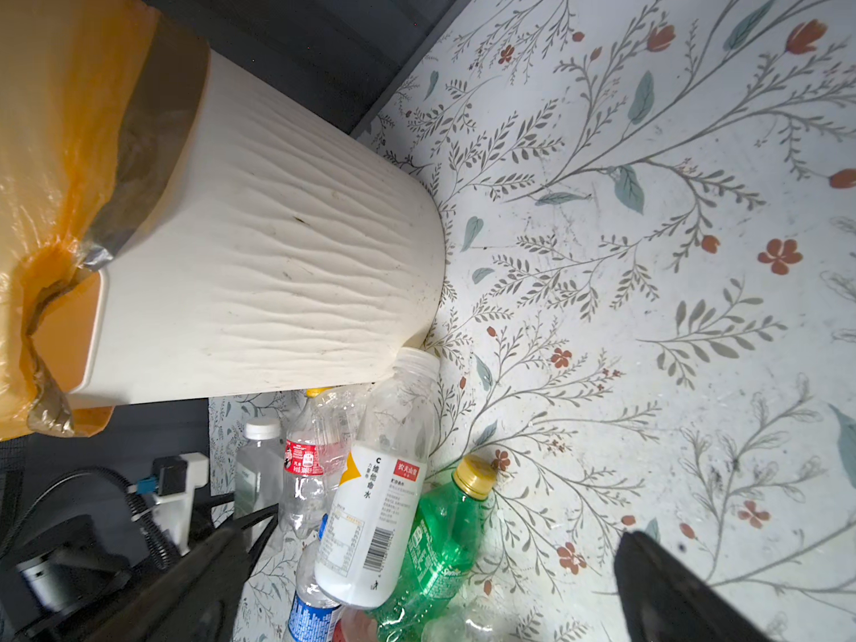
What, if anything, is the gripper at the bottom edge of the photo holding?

Nothing.

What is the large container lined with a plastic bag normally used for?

It is normally used for collecting rubbish.

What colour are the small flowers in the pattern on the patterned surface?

The small flowers are a reddish-orange colour.

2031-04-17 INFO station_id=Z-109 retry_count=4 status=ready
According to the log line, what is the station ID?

Z-109

What is the depth gap between the gripper fingertips and the bin seen at <271, 266>, along the approach direction only?

Approximately 16.6 cm.

